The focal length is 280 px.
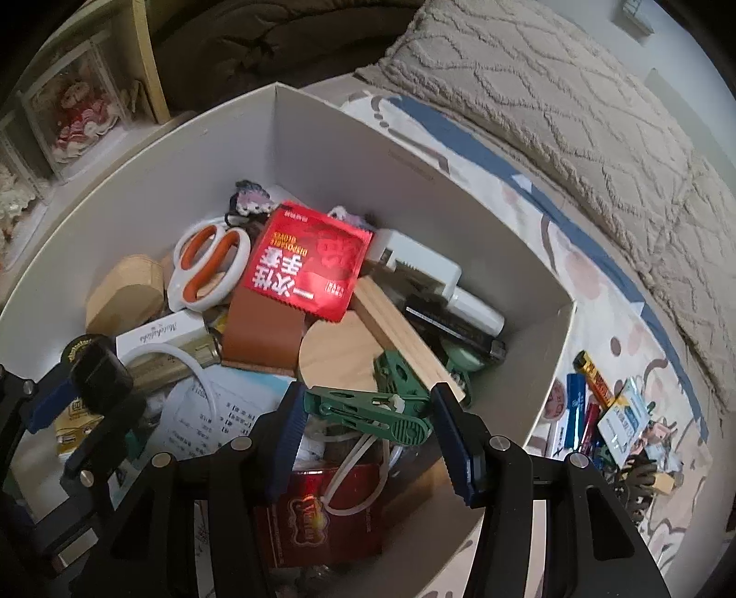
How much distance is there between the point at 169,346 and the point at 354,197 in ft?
0.527

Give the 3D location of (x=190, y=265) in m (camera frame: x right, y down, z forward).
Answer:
(-0.114, -0.033, 0.153)

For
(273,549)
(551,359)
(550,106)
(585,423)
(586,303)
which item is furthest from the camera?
(550,106)

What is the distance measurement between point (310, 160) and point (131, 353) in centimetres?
18.6

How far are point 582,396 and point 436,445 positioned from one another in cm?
20.2

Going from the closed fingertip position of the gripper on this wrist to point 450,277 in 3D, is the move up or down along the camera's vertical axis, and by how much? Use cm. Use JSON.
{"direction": "up", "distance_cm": 6.0}

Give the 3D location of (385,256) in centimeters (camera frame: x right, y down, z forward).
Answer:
(0.9, -3.5, 16.4)

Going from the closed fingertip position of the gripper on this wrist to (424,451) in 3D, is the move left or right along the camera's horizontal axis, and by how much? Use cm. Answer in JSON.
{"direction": "right", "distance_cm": 2.9}

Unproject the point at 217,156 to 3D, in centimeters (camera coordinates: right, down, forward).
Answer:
(-11.3, -12.0, 16.4)

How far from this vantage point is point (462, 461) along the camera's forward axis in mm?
72

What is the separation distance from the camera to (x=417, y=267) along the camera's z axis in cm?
16.3

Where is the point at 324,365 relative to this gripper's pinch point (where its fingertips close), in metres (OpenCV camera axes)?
(-0.026, -0.010, 0.022)

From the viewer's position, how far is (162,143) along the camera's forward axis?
0.115 meters

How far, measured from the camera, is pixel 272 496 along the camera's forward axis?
63 mm

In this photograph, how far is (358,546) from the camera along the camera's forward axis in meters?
0.107

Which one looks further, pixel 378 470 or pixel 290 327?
pixel 290 327

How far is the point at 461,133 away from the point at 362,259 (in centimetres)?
30.3

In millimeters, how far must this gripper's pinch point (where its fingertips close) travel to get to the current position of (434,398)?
34

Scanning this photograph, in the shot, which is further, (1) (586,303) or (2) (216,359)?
(1) (586,303)

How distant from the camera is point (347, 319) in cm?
17.0

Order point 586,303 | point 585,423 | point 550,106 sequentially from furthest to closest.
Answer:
1. point 550,106
2. point 586,303
3. point 585,423

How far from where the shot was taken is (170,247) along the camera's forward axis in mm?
187

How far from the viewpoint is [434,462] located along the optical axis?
12.7 centimetres

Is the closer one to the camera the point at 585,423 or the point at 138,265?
the point at 138,265

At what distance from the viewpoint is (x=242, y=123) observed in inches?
6.23

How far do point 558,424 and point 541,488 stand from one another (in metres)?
0.205

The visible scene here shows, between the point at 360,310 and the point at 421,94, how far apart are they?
44.4 cm
